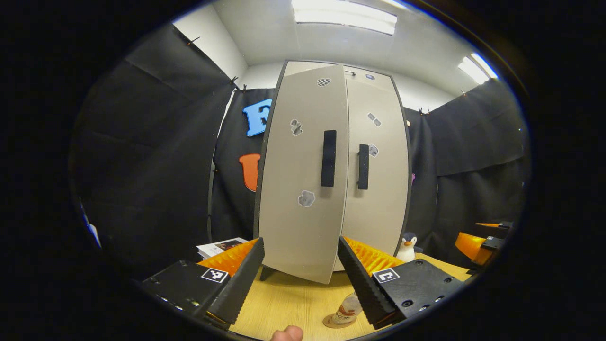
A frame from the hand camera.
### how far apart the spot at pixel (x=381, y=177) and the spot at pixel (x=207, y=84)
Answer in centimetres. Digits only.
114.4

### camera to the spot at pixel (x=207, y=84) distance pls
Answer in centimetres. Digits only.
69.4

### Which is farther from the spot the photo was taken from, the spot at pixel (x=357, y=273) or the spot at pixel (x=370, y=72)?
spot at pixel (x=370, y=72)

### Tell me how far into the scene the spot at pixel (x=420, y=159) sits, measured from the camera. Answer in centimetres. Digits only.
88.4

